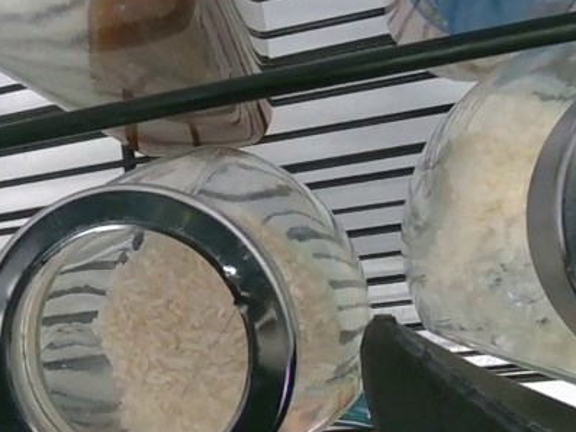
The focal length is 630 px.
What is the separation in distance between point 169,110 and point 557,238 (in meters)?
0.075

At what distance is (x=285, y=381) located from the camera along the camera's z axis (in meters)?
0.116

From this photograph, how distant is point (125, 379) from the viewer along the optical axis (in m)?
0.127

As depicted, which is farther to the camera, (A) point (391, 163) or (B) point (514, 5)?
(A) point (391, 163)

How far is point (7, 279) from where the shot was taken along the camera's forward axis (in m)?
0.121

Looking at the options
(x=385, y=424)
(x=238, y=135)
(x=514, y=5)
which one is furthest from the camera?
(x=238, y=135)

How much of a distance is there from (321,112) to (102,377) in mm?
265

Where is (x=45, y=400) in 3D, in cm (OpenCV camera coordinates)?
(-5.0, 3.8, 12.2)

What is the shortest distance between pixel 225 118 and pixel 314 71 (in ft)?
0.239

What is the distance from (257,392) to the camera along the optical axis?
0.116 metres

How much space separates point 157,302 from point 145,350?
1.1 centimetres

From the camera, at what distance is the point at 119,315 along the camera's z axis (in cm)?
12.9

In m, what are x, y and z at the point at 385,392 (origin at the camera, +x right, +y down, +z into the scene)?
(0.020, 0.038, 0.136)

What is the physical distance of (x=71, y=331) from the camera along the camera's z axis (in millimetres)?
128

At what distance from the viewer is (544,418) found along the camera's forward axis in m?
0.091

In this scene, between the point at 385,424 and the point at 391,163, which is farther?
the point at 391,163

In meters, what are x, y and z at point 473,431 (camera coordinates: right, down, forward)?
(0.027, 0.032, 0.097)

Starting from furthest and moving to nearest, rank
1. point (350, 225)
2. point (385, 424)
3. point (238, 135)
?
point (350, 225) > point (238, 135) > point (385, 424)

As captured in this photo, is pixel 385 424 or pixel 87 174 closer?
pixel 385 424

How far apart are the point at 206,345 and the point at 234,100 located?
0.050 m

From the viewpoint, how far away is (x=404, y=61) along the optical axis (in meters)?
0.123

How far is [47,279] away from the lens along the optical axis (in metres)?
0.124

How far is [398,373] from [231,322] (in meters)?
0.035
